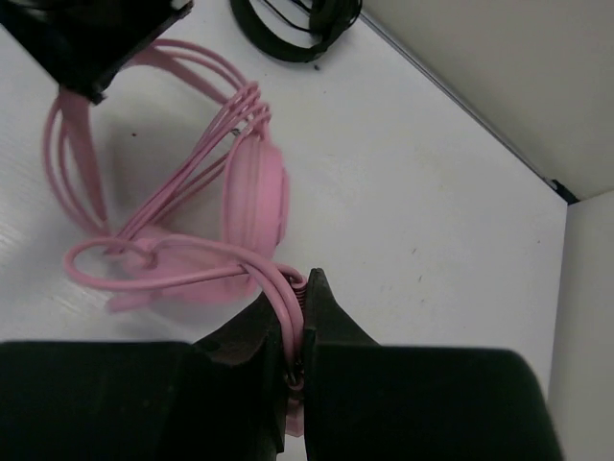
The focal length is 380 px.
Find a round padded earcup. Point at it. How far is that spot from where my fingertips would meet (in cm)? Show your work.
Where the fingertips would meet: pixel (300, 276), depth ≈ 14.9 cm
Round padded earcup: pixel (254, 199), depth ≈ 26.4 cm
Ahead = object depth - fingertip depth = 26.4 - 14.9 = 11.5 cm
Right of the fingertips ≈ -3.7 cm
Down from the fingertips ≈ -3.9 cm
Total distance = √(ahead² + right² + down²) = √(11.5² + (-3.7)² + (-3.9)²) = 12.7 cm
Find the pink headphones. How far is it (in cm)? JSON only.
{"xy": [158, 254], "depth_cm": 30.1}
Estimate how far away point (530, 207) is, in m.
0.646
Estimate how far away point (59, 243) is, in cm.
31.8
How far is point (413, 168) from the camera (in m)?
0.540
